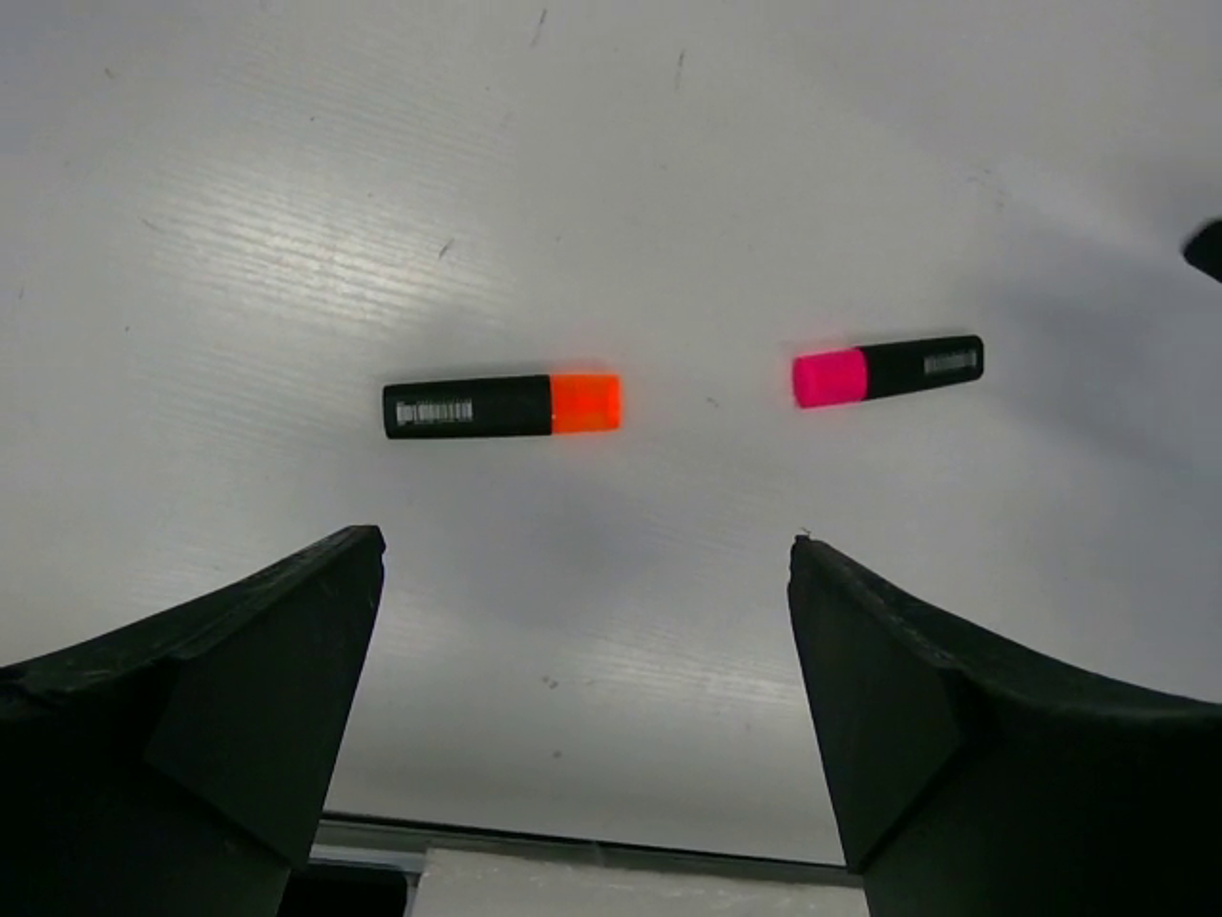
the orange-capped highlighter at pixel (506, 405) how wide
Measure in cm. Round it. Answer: About 3 centimeters, judging by the image.
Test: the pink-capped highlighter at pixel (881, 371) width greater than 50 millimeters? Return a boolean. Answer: False
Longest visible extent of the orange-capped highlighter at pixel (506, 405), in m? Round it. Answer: Around 0.10 meters, longest side.
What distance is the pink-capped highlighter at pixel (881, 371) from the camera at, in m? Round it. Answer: Approximately 0.37 meters.
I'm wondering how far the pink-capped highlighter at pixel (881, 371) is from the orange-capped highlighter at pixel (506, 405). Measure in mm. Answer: The distance is about 184 millimeters.
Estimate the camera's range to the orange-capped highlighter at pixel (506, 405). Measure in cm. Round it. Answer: It's 33 centimeters away.
